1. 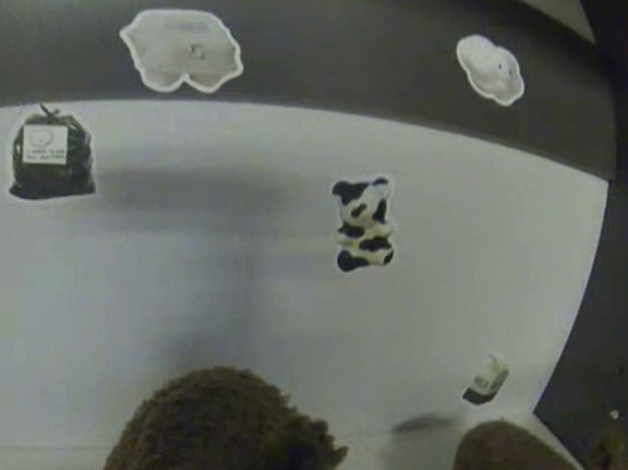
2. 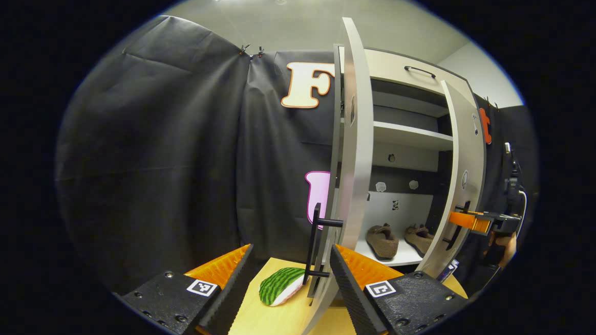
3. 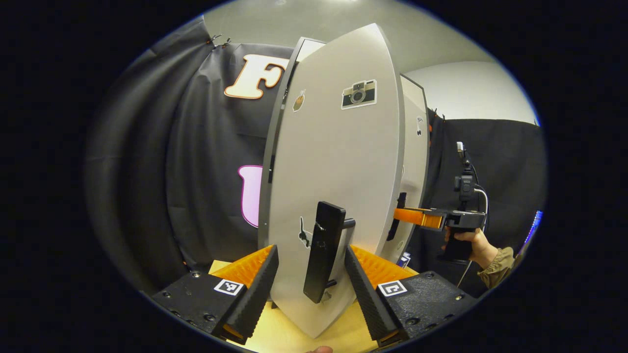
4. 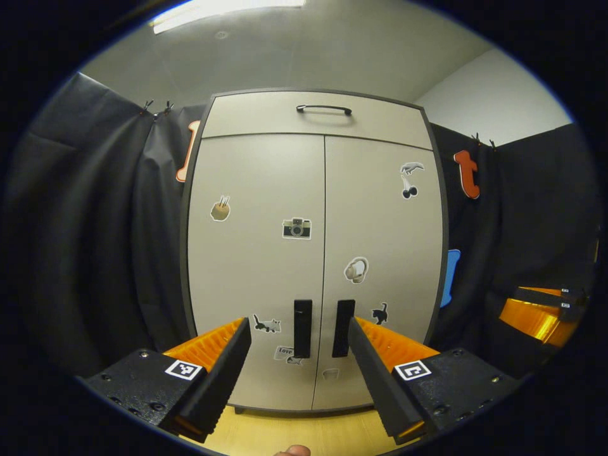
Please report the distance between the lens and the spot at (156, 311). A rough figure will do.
23 inches

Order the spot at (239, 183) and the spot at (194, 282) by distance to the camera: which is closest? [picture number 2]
the spot at (194, 282)

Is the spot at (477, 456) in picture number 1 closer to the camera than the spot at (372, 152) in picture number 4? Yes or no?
yes

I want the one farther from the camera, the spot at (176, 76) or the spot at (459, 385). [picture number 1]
the spot at (459, 385)

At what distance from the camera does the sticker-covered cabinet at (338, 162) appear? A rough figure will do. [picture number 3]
7 inches

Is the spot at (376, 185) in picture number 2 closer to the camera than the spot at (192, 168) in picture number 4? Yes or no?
no

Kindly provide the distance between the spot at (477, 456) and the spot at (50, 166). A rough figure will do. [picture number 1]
10 inches

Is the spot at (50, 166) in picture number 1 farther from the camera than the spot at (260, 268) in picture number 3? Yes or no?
yes

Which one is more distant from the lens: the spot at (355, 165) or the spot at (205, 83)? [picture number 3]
the spot at (205, 83)

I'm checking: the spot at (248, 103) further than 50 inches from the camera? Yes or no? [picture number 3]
no

